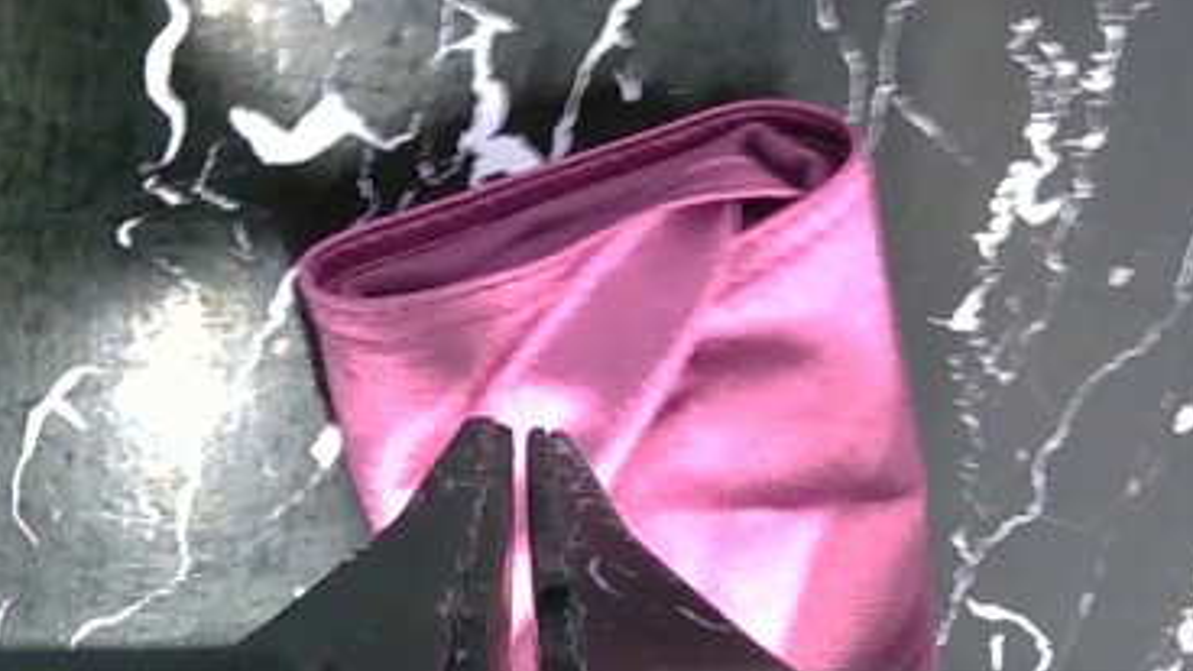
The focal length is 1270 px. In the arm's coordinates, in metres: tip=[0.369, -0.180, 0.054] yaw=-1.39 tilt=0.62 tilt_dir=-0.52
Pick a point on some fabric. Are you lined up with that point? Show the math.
Fabric: pixel (662, 296)
Spot straight below the gripper: (434, 351)
Error right in the picture: about 0.036 m
Error up in the picture: about 0.003 m
Picture right, in the arm's axes = (cos(yaw), sin(yaw)) = (cos(-1.39), sin(-1.39)) = (0.180, -0.984)
Picture up, in the arm's axes = (-sin(yaw), cos(yaw)) = (0.984, 0.180)
Move = error right * picture right + error up * picture up = 0.036 * (0.180, -0.984) + 0.003 * (0.984, 0.180) = (0.009, -0.035) m
Goal = tip + move = (0.369, -0.180) + (0.009, -0.035) = (0.378, -0.215) m
Length of the move = sqrt(0.009^2 + (-0.035)^2) = 0.036 m
Lined up (within 0.02 m)? 0.036 >= 0.02, so no
